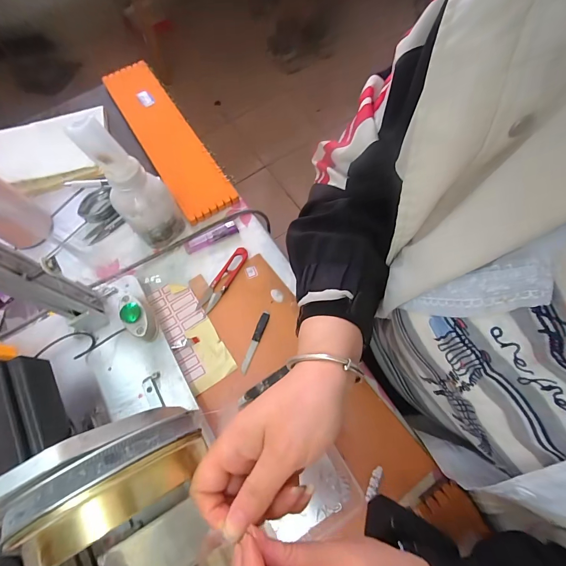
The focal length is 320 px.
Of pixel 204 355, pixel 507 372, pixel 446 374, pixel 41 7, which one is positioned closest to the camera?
pixel 507 372

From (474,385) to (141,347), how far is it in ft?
1.127

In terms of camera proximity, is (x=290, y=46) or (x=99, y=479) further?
(x=290, y=46)

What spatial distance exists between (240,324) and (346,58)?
1.543m

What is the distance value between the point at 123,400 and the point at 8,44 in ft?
5.576

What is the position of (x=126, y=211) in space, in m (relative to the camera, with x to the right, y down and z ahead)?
(-0.185, -0.085, 0.377)

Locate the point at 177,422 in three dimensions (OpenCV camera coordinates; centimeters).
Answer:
(-7.2, 9.4, 21.6)

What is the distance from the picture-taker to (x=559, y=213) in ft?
0.508

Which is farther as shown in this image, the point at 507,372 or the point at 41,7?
the point at 41,7

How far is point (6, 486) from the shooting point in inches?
6.54

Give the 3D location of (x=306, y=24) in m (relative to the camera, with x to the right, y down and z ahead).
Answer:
(0.102, -1.124, 1.390)

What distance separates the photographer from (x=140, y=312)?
1.198 ft

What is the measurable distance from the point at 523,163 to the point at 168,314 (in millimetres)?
381

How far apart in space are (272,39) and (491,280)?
5.318 feet

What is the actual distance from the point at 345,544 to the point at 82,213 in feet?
1.605

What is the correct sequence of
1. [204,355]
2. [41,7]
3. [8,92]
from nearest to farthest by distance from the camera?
[204,355] → [41,7] → [8,92]

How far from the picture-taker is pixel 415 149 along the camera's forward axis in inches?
7.08

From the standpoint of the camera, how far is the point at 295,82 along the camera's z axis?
1.457m

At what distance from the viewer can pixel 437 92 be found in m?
0.162

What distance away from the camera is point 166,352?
0.377 metres

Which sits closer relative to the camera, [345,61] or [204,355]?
[204,355]

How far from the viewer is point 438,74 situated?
0.160m

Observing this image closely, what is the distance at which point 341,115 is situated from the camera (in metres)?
1.371
